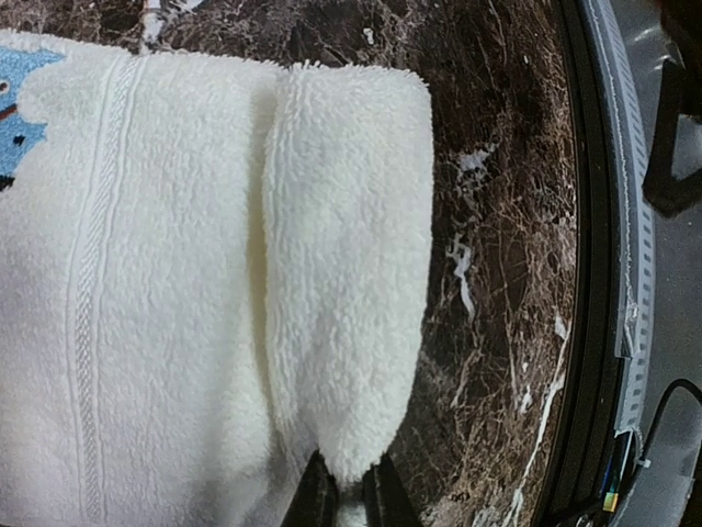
**Question:** Distance from the jaw tips to the towel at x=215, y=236 along the approach axis? Answer in a sentence.
**Answer:** The towel is 1.5cm ahead.

**Question:** how much sideways and how much vertical for the gripper to target the towel
Answer in a sentence.
**Answer:** Translate 3.1cm left and 6.0cm up.

